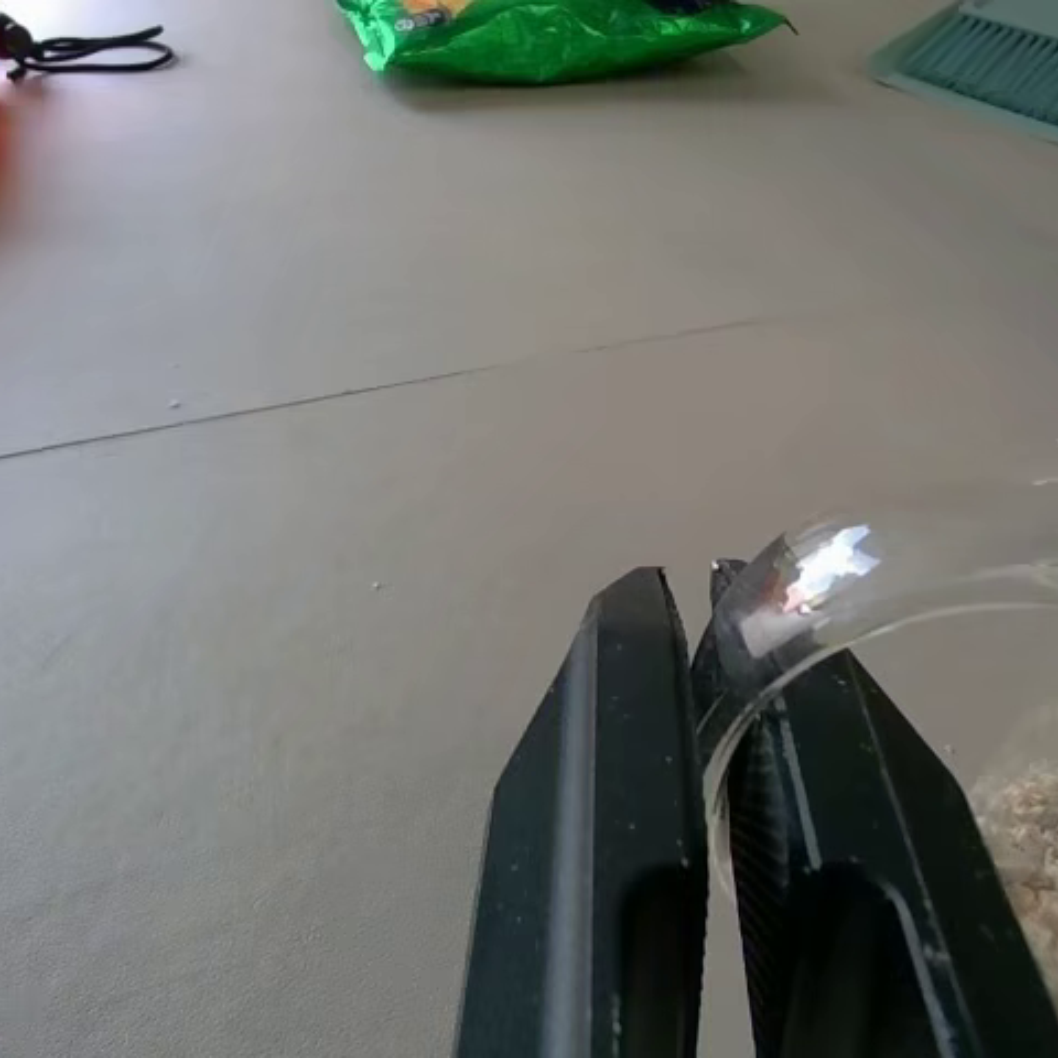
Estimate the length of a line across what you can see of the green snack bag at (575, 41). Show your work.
True span ≈ 17.7 cm
Opposite edges: (362, 41), (746, 41)
Span in pixels = 746 − 362 = 384 px
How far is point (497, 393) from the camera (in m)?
0.22
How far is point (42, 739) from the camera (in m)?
0.14
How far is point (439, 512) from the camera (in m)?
0.18
